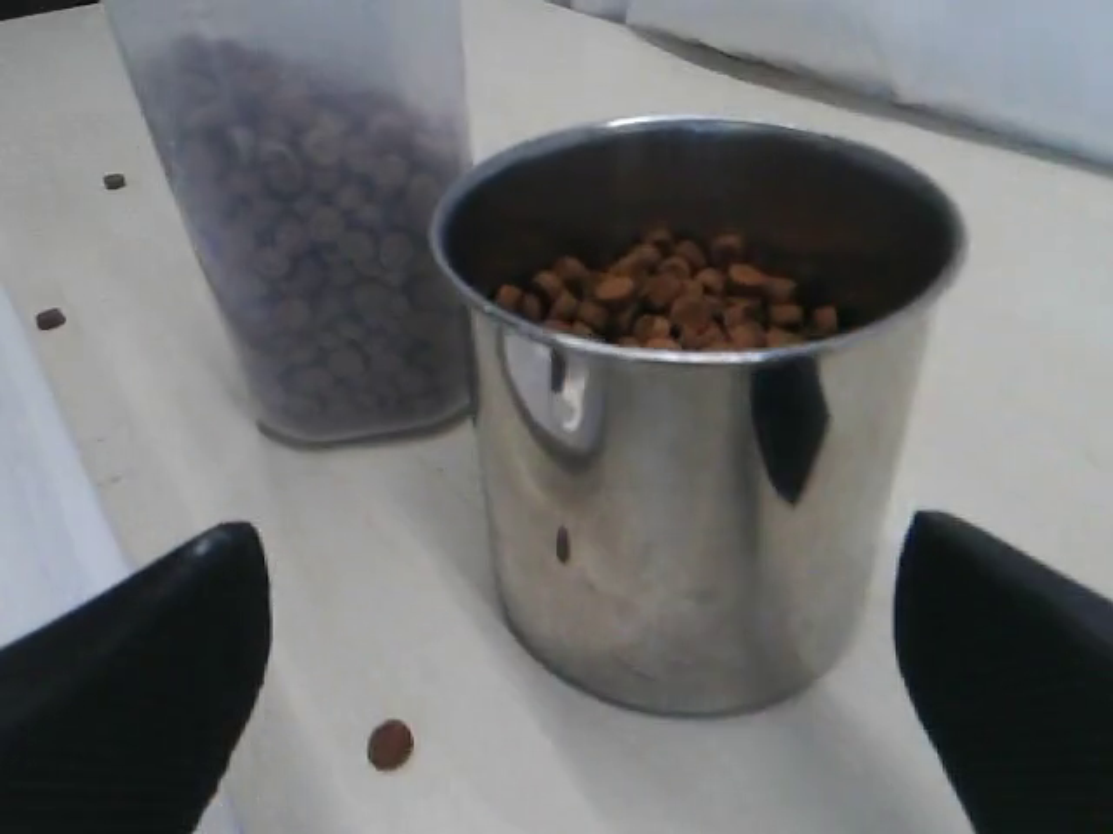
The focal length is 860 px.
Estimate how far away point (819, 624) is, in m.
0.148
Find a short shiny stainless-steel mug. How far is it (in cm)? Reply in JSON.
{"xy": [696, 504], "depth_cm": 12.4}
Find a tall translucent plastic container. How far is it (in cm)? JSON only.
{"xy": [298, 226], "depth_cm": 18.0}
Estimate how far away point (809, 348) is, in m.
0.110
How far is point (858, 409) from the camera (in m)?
0.121
